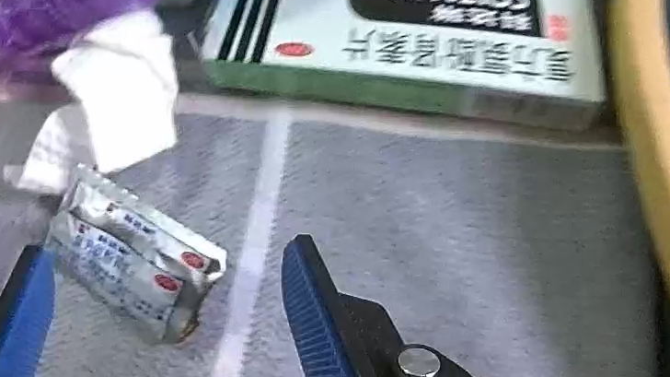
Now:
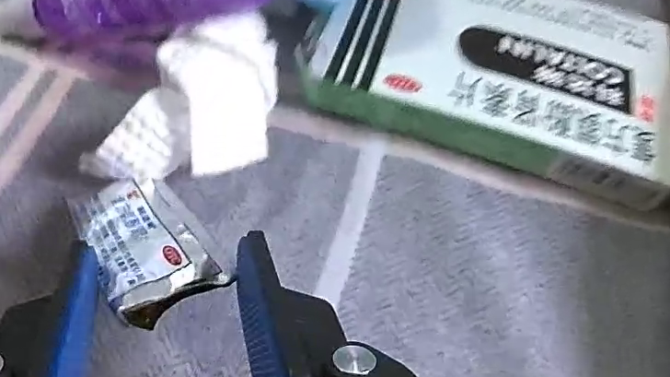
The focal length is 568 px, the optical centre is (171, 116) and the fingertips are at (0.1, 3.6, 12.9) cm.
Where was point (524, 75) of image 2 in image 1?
[420, 18]
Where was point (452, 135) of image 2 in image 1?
[357, 91]
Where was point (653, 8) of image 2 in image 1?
out of view
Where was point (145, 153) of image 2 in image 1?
[57, 159]
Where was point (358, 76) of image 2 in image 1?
[249, 50]
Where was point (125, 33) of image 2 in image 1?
[35, 50]
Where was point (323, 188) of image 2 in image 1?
[234, 164]
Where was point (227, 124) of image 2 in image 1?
[126, 120]
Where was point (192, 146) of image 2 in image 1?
[94, 145]
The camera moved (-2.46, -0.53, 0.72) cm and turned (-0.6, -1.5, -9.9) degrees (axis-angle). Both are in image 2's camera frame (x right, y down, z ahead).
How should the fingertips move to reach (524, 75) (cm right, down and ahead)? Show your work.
Same point in image 1: (420, 18)
Lens distortion: too large to triangulate
Estimated depth ≈ 15.2 cm
Right of the camera ≈ 11.0 cm
Down from the camera ≈ -1.3 cm
Offset = (right, down, depth) - fingertips = (11.0, -1.3, 15.2) - (0.1, 3.6, 12.9) = (10.9, -4.9, 2.3) cm
Is that point where the fingertips would close? no
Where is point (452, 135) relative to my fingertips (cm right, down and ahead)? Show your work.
Same point in image 1: (357, 91)
Lens distortion: too large to triangulate
Estimated depth ≈ 15.6 cm
Right of the camera ≈ 8.5 cm
Down from the camera ≈ 0.6 cm
Offset = (right, down, depth) - fingertips = (8.5, 0.6, 15.6) - (0.1, 3.6, 12.9) = (8.4, -3.0, 2.7) cm
Is that point where the fingertips would close? no
